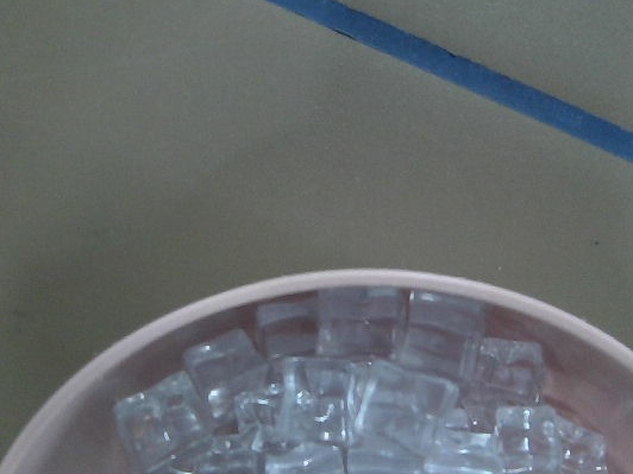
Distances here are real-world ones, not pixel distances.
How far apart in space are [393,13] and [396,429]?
146 millimetres

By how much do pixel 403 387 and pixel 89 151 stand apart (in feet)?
0.486

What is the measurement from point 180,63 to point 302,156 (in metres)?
0.057

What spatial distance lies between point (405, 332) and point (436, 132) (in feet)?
0.285

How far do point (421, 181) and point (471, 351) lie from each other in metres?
0.074

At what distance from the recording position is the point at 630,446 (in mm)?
156

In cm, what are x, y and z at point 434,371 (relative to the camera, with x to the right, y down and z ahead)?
(3.5, 3.9, 15.9)

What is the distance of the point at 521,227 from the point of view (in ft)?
0.696

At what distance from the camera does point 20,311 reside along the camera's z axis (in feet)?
0.742

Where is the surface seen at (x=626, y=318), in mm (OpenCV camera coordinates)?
(124, 33, 215)

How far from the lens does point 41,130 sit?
0.216 metres

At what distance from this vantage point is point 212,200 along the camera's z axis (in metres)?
0.216

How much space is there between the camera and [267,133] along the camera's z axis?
21.2 cm

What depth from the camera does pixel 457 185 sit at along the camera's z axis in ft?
0.692

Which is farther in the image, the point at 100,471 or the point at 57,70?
the point at 57,70

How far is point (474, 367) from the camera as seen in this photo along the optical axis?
16.7cm

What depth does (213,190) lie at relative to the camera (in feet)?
0.708

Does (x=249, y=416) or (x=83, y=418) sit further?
(x=249, y=416)

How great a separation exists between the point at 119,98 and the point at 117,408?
11.5 cm

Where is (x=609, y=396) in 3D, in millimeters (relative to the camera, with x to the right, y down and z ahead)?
(81, 44, 148)

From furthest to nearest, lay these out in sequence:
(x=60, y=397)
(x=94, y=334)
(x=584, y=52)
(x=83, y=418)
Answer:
(x=94, y=334) > (x=584, y=52) > (x=83, y=418) > (x=60, y=397)

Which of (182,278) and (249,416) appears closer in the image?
(249,416)

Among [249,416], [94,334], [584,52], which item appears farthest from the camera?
[94,334]
